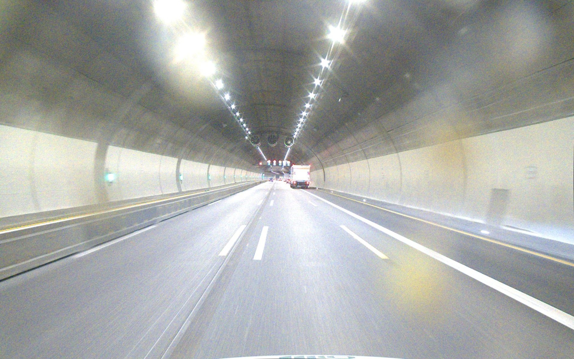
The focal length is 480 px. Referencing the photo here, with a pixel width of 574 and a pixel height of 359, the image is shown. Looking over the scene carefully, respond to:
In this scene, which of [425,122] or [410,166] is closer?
[425,122]

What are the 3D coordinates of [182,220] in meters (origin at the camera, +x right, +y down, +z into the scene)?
(-3.86, 1.46, 17.00)

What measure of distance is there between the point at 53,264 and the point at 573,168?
12.0m

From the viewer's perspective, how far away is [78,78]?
19060mm

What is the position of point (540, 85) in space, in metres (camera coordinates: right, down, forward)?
(6.44, -2.26, 12.51)

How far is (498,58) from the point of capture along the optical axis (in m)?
13.5

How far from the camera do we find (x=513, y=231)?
46.7 feet

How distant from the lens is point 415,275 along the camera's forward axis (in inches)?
304

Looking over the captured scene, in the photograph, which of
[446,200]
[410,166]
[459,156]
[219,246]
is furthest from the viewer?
[410,166]

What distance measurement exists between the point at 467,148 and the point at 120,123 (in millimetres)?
17980

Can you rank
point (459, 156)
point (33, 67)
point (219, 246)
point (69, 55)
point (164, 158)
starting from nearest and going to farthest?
point (219, 246), point (33, 67), point (69, 55), point (459, 156), point (164, 158)

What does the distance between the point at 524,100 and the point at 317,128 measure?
1456 inches

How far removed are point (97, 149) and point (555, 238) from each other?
21.1 meters

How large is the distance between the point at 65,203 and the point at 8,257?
14.8 meters

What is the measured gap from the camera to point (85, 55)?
18.0 m

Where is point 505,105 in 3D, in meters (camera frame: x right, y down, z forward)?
(6.47, -2.05, 14.62)

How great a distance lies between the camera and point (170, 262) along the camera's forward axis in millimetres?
8588

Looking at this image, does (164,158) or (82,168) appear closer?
(82,168)

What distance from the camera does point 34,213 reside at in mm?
17178

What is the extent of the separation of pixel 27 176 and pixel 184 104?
656 inches

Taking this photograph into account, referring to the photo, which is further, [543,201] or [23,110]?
[23,110]

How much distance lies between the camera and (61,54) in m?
16.7

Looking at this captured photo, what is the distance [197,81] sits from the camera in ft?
98.8
